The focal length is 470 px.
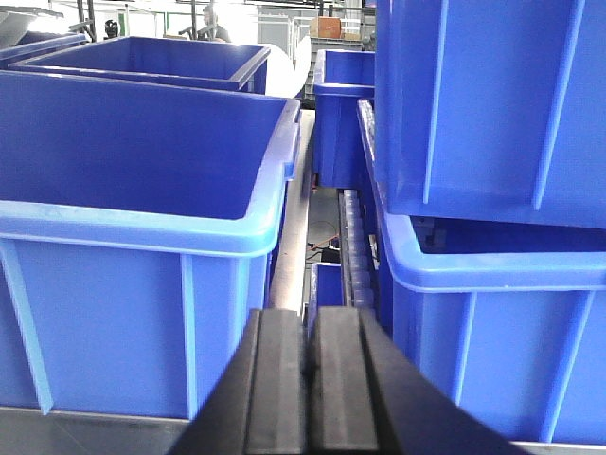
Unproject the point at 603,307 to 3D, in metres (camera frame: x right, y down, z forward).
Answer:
(0.170, 0.054, 0.267)

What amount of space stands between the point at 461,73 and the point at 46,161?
506mm

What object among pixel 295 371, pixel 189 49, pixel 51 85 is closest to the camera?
pixel 295 371

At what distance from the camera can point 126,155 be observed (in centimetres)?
56.0

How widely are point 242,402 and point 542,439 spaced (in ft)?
1.039

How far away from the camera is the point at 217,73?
3.303ft

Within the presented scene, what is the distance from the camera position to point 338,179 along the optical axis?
2.483 ft

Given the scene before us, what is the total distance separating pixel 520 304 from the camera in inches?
10.57

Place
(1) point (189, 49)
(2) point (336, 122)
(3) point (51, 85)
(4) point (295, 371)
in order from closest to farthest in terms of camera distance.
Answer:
(4) point (295, 371) < (3) point (51, 85) < (2) point (336, 122) < (1) point (189, 49)

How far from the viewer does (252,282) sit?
0.277 meters

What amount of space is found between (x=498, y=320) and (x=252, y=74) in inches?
23.89

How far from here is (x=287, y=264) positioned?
17.88 inches

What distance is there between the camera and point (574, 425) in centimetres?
30.7

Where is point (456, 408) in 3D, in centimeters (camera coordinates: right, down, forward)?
(2.3, 2.9, 7.0)

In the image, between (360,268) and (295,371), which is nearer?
(295,371)

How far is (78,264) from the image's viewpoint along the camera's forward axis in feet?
0.852

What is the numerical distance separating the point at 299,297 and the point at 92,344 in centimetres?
20.4

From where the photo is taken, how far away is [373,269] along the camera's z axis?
56.1cm

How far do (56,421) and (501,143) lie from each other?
332 millimetres

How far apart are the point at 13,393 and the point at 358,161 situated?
0.554 metres

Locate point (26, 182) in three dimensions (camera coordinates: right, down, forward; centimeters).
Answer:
(-34.3, -3.7, 58.4)

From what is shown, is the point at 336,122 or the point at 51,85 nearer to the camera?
the point at 51,85

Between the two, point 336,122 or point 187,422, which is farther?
point 336,122
